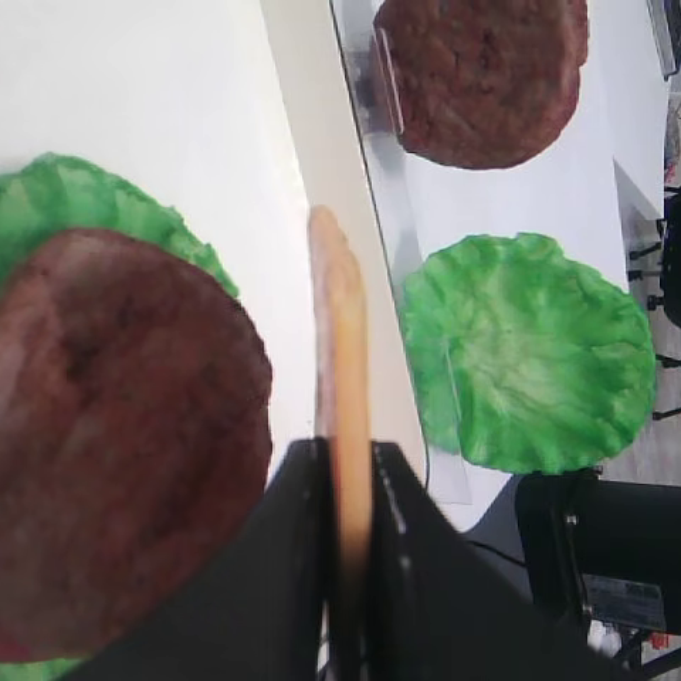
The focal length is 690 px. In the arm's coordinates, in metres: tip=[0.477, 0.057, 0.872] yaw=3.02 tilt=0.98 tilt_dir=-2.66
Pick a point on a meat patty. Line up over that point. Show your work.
Meat patty: at (92, 440)
Going straight down, the gripper lands at: (154, 454)
Error right in the picture ≈ -0.017 m
Error up in the picture ≈ 0.004 m
Picture right, in the arm's axes = (cos(yaw), sin(yaw)) = (cos(3.02), sin(3.02)) = (-0.993, 0.121)
Picture up, in the arm's axes = (-sin(yaw), cos(yaw)) = (-0.121, -0.993)
Move = error right · picture right + error up · picture up = -0.017 · (-0.993, 0.121) + 0.004 · (-0.121, -0.993) = (0.016, -0.006) m
Goal = tip + move = (0.477, 0.057) + (0.016, -0.006) = (0.493, 0.051) m
Length of the move = √(0.016² + (-0.006)²) = 0.017 m
Lined up to begin with (within 0.02 m)? 0.017 < 0.02, so yes
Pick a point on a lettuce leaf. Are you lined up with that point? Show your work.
Lettuce leaf: at (531, 353)
Going straight down, the gripper lands at: (154, 454)
Error right in the picture ≈ 0.199 m
Error up in the picture ≈ 0.029 m
Picture right, in the arm's axes = (cos(yaw), sin(yaw)) = (cos(3.02), sin(3.02)) = (-0.993, 0.121)
Picture up, in the arm's axes = (-sin(yaw), cos(yaw)) = (-0.121, -0.993)
Move = error right · picture right + error up · picture up = 0.199 · (-0.993, 0.121) + 0.029 · (-0.121, -0.993) = (-0.201, -0.005) m
Goal = tip + move = (0.477, 0.057) + (-0.201, -0.005) = (0.276, 0.052) m
Length of the move = √((-0.201)² + (-0.005)²) = 0.201 m
Lined up (within 0.02 m)? 0.201 ≥ 0.02, so no
